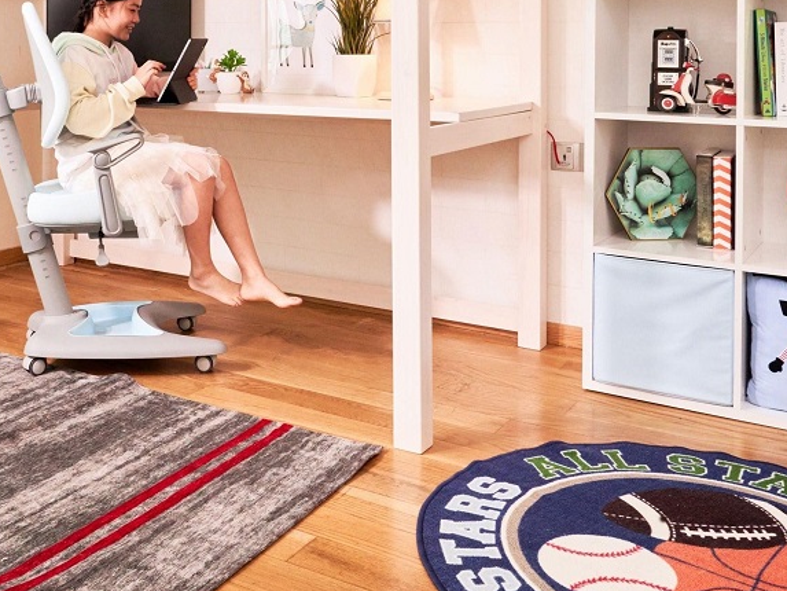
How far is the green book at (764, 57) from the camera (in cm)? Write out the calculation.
Edge pixels: (763, 8), (764, 117)
True span: about 27.5 cm
Span in the image = sqrt((764 - 763)^2 + (117 - 8)^2) = 109 px
Focal length: about 1010 px
Depth = focal length * true span / span in the image = 1010 * 27.5 / 109 = 254.8 cm
